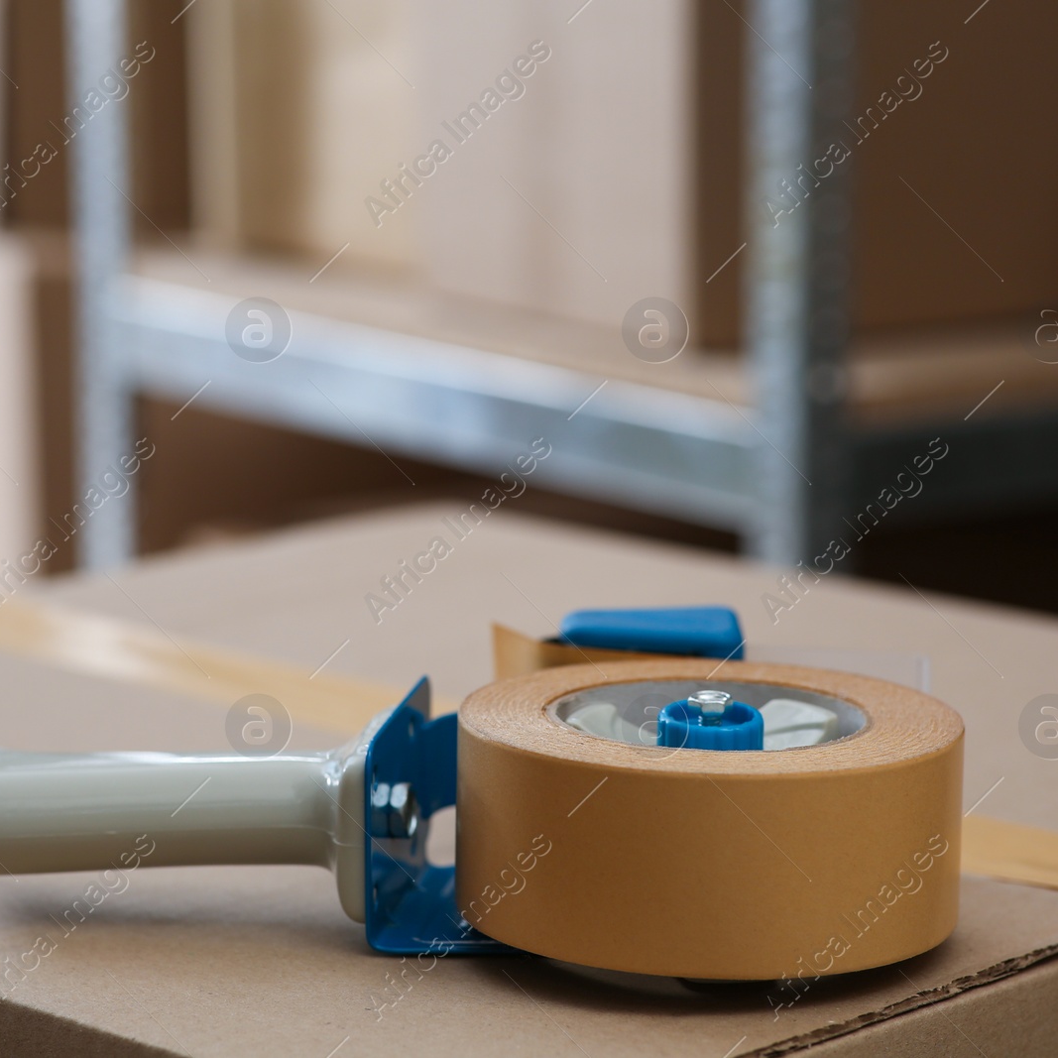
Input: Length of the brown tape roll at pixel 710,830? Answer in millimetres.
Output: 113 millimeters
Input: For my depth test, please say which of the brown tape roll at pixel 710,830 and the blue lever of dispenser at pixel 659,630 is the farther object.
Output: the blue lever of dispenser
